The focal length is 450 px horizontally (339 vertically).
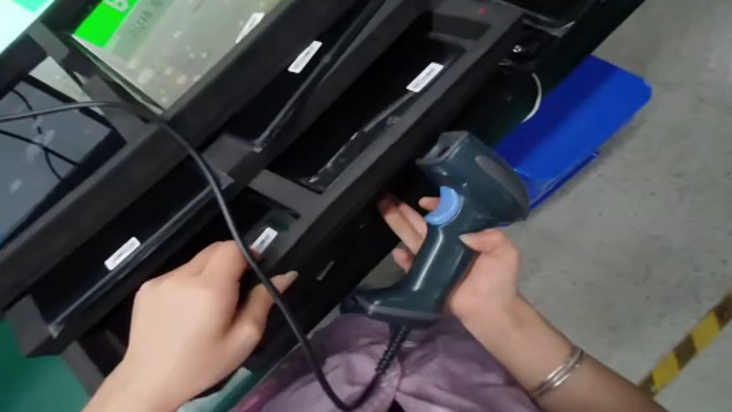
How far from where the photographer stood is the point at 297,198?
0.29m

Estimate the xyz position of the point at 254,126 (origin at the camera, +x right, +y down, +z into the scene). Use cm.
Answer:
(-7.7, -7.2, 30.0)

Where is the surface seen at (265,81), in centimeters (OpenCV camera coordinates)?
(-6.7, -10.8, 28.8)

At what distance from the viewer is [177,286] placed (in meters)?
0.23

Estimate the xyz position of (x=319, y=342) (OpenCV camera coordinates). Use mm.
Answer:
(-59, 218, 545)

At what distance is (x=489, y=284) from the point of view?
33.9 cm

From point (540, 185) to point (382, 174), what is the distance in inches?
24.12

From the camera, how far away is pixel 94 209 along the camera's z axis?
0.932 feet

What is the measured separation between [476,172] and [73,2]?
433mm

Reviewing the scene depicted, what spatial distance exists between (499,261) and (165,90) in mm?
287

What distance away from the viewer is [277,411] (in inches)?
13.89

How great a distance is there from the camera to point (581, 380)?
0.32 meters

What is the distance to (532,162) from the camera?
80.4 centimetres

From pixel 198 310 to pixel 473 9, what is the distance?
0.30 m

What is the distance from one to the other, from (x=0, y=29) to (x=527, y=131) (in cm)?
73.2

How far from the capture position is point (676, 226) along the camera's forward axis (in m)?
1.24

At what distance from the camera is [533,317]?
13.48 inches
